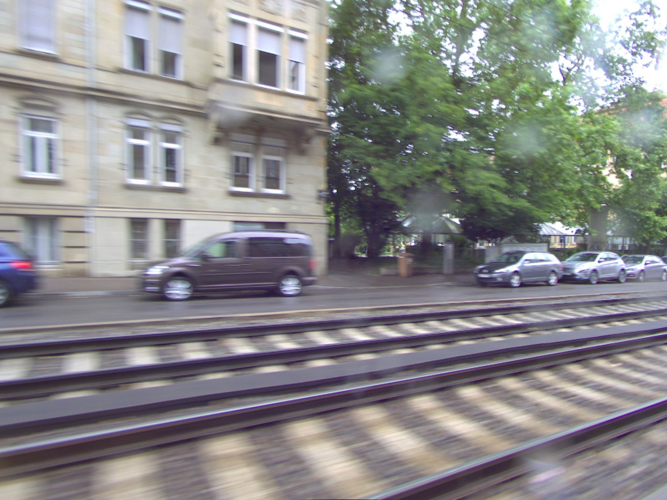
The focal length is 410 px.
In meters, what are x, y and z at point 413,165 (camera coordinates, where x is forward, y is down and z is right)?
(16.08, -3.21, 3.16)

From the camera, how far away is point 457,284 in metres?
15.8

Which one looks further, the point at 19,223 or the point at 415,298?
the point at 19,223

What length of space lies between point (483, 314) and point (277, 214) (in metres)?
9.78

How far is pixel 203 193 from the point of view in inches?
597

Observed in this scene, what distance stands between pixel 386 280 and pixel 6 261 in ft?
39.7

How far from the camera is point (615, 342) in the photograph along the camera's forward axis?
6.24 meters

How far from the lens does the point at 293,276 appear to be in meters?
11.8

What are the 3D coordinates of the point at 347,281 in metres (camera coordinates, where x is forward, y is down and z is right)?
(16.00, 1.16, 0.58)

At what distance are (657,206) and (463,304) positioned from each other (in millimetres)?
29997

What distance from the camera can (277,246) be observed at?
38.4ft

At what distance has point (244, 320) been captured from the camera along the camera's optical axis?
23.1ft

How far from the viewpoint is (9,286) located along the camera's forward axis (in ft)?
29.4

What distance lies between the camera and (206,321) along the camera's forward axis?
690 cm

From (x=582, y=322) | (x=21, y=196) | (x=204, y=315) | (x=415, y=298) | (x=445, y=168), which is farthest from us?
(x=445, y=168)

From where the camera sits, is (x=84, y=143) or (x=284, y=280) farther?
(x=84, y=143)

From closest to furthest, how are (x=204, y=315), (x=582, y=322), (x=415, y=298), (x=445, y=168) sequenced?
(x=204, y=315) → (x=582, y=322) → (x=415, y=298) → (x=445, y=168)

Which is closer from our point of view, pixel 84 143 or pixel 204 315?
pixel 204 315

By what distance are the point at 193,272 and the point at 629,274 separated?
73.0ft

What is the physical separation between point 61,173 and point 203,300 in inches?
276

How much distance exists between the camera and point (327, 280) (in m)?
15.8

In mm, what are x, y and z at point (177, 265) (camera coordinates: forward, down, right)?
(10356, 367, -3854)

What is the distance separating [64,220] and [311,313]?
9830 millimetres
